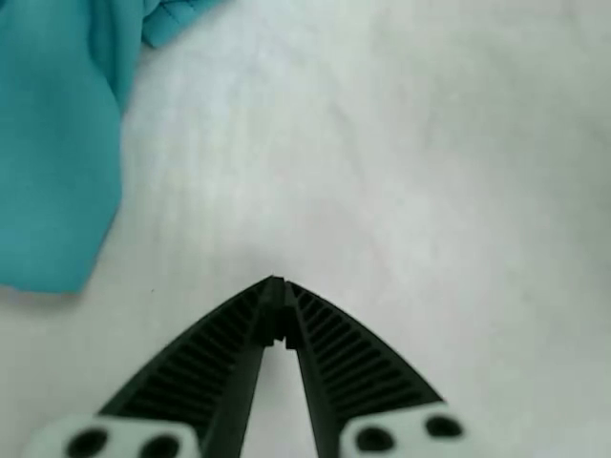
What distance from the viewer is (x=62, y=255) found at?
0.442 feet

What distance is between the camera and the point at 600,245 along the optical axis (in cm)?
12.8

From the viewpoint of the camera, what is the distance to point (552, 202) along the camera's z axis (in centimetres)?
13.1

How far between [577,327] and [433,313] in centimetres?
4.1

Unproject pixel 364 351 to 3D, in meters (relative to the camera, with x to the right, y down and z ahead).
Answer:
(0.013, 0.027, 0.096)

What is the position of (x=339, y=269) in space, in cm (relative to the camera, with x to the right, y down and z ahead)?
(1.1, 1.3, 13.9)

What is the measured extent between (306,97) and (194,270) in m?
0.070

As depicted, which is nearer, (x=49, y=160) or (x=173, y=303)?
(x=49, y=160)

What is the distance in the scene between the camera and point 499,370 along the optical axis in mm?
130

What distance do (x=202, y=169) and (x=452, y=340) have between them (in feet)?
0.323

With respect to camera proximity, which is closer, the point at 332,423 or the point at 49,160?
the point at 332,423

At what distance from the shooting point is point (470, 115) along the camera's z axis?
0.449 ft

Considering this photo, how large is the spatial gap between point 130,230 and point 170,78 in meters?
0.055

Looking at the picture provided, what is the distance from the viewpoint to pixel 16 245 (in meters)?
0.127

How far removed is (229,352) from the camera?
0.097 metres

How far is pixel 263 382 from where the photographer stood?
140 mm
